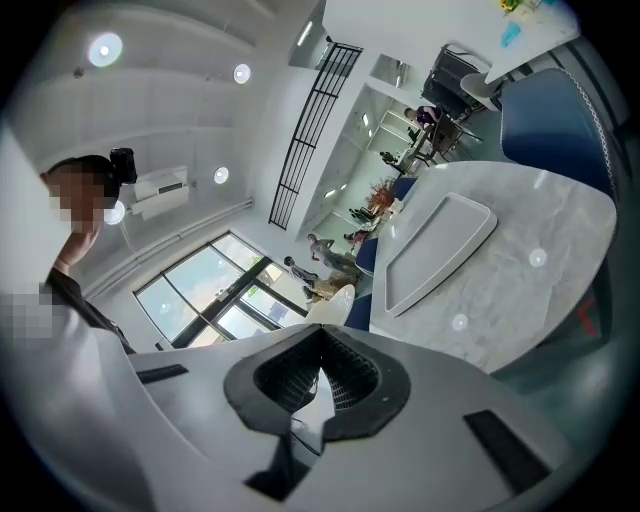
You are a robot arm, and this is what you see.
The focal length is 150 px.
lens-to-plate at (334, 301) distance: 27cm
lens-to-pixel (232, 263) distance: 373cm
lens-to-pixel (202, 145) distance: 278cm
